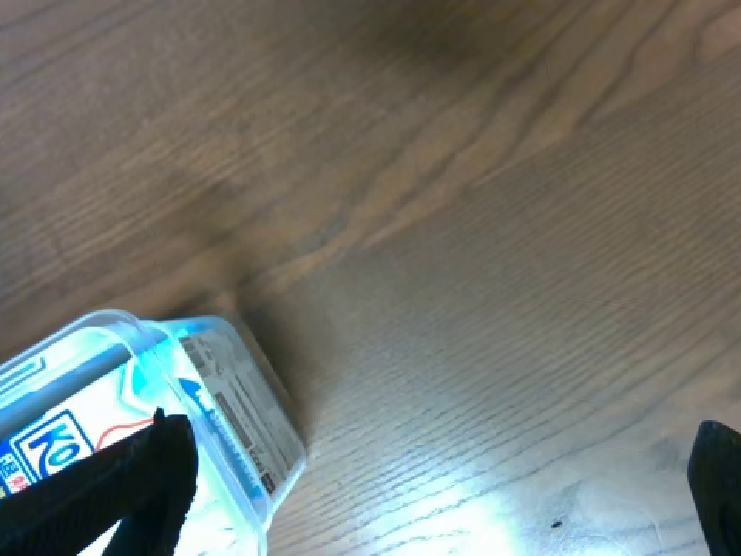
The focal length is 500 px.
Approach-axis distance from fingertips to the container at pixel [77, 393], please. Report lengths in inches. Answer in a sentence.
Answer:
The fingertips would draw even with the container after a forward move of 6.1 in.
Which way is the container from the fingertips, left or right, and how far? Report lengths in inches. Answer in a sentence.
Answer:
Laterally, the container lies away from the gripper tips by 8.1 in left.
